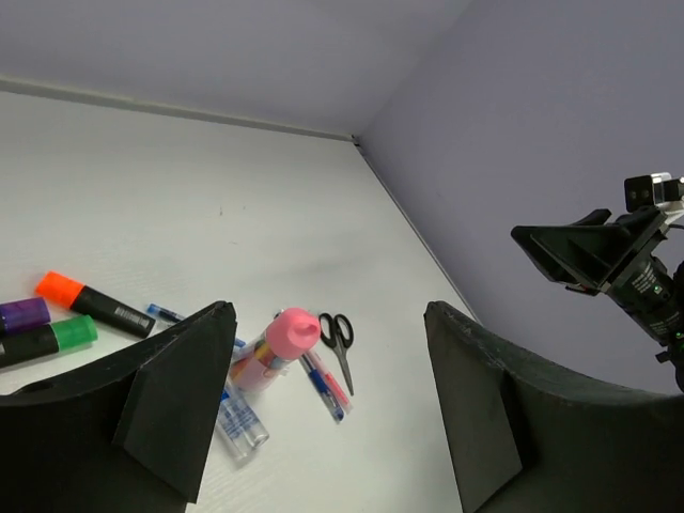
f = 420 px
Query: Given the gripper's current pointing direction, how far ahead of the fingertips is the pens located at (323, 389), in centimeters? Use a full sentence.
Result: The fingertips would come level with the pens located at (323, 389) after a forward move of 12 centimeters.
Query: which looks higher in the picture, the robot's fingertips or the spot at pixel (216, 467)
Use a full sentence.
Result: In the picture, the robot's fingertips appear higher than the spot at pixel (216, 467).
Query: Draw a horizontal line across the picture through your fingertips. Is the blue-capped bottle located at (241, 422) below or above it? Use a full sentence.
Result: The blue-capped bottle located at (241, 422) appears below the fingertips in the picture.
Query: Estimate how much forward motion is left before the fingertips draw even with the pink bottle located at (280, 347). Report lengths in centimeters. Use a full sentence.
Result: The fingertips would come level with the pink bottle located at (280, 347) after a forward move of 9 centimeters.
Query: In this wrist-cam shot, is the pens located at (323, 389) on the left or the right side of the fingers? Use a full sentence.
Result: With the gripper as reference, the pens located at (323, 389) sits to the left.
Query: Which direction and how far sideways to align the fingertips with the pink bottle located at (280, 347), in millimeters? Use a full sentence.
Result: The left/right displacement of the pink bottle located at (280, 347) relative to the tool tip is 51 millimeters to the left.
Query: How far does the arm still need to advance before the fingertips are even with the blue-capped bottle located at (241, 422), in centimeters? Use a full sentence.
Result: In the gripper's forward direction, the gap from the tips to the blue-capped bottle located at (241, 422) measures 5 centimeters.
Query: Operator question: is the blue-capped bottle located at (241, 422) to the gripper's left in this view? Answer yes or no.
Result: Yes.
